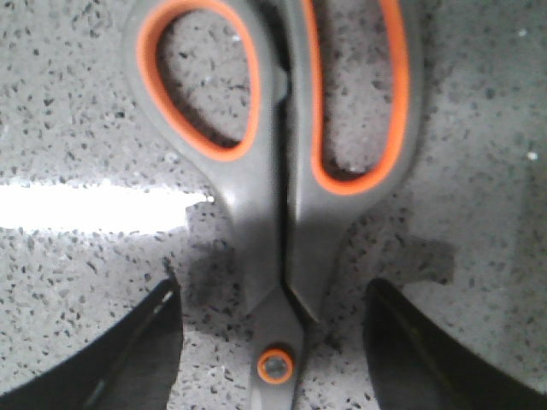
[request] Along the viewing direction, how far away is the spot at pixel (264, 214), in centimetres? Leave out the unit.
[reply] 11.8
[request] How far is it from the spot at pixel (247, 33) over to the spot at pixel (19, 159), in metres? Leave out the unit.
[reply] 0.077
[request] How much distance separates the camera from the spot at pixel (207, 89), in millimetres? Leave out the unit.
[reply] 121
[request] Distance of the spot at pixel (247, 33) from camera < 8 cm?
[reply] no
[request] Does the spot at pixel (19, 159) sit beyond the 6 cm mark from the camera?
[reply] yes
